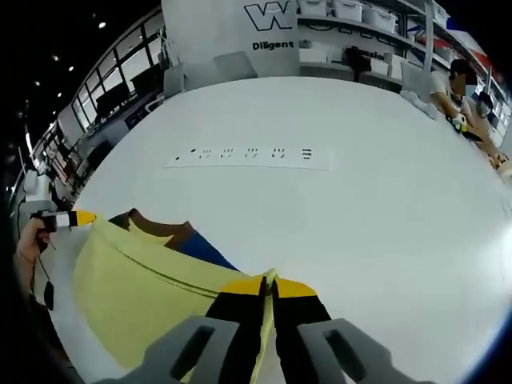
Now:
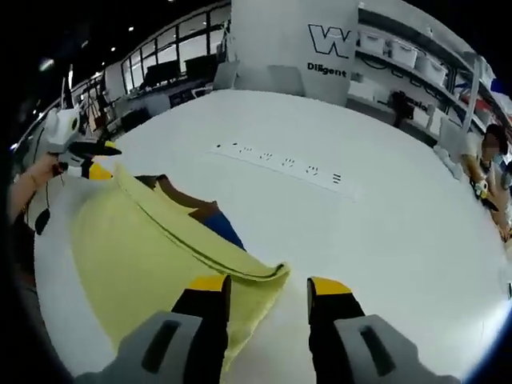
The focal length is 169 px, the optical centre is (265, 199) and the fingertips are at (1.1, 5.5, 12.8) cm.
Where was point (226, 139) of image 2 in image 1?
[183, 149]
